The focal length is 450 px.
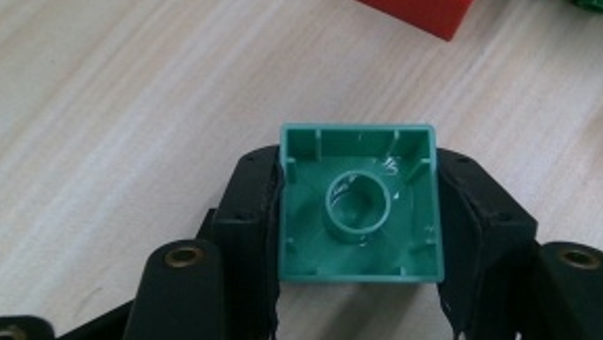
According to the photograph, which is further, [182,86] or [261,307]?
[182,86]

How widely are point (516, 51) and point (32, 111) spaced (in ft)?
0.446

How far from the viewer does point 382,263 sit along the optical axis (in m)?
0.093

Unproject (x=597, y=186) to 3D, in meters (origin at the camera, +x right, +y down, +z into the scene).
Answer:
(0.077, 0.004, 0.115)

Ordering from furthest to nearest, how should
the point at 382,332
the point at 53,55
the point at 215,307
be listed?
the point at 53,55 → the point at 382,332 → the point at 215,307

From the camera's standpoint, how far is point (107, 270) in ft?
0.371

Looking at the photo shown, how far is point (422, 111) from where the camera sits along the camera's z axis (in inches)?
4.80

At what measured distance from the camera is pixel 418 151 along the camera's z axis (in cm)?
9.3

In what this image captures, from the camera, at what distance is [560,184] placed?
0.115 m

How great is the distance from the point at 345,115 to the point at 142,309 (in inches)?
3.03

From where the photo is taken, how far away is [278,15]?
0.131m

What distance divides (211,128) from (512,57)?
0.086 m

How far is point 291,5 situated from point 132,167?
6.4cm

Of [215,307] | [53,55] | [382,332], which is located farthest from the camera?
[53,55]

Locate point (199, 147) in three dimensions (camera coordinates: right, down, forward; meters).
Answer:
(-0.027, -0.006, 0.121)

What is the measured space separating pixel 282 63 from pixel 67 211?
69 millimetres

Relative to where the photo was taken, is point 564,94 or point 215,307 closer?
point 215,307

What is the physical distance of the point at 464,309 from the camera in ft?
0.256

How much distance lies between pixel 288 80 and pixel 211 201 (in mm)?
39

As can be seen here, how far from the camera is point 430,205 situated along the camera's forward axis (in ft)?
0.286

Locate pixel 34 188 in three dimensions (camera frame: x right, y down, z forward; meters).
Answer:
(-0.069, 0.005, 0.119)

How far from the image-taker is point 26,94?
0.416 feet

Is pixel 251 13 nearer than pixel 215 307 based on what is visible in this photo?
No
